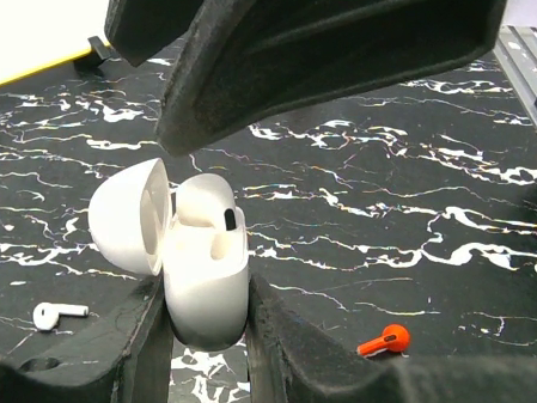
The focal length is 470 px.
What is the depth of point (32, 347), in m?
0.285
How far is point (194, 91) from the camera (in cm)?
10.3
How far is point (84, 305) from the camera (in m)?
0.307
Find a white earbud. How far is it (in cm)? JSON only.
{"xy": [47, 313], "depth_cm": 29.4}
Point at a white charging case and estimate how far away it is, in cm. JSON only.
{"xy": [136, 232], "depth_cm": 10.8}
